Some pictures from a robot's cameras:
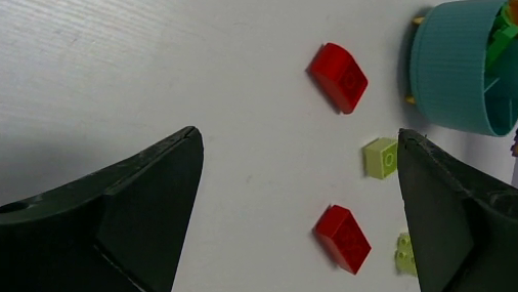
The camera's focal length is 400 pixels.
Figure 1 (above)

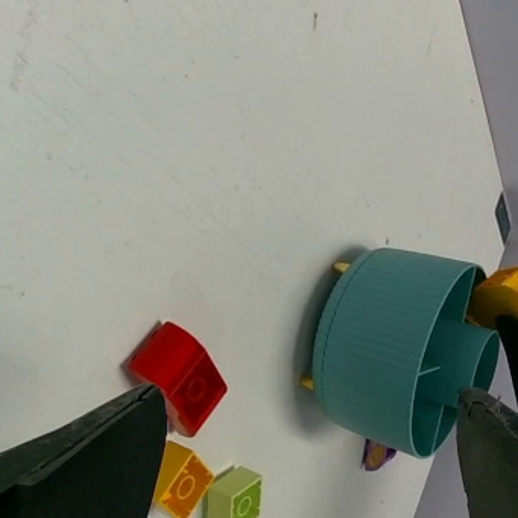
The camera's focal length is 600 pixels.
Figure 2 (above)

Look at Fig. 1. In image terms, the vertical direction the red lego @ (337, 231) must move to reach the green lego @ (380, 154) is up.
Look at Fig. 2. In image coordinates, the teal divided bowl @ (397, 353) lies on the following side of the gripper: right.
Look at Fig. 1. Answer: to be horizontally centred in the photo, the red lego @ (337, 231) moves left.
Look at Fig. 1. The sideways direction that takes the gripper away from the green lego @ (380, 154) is left.
